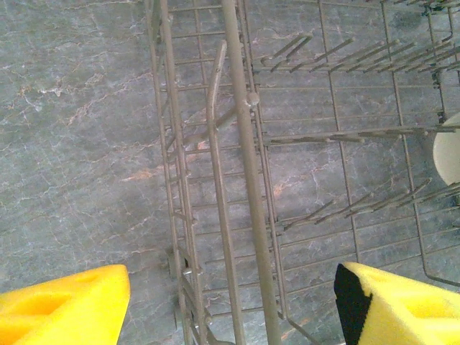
Operator: Where's the dish rack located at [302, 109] relative to the claw, left or right?
Robot: right
Operator: how far ahead of the gripper tips is the dish rack along its axis
Robot: 320 mm
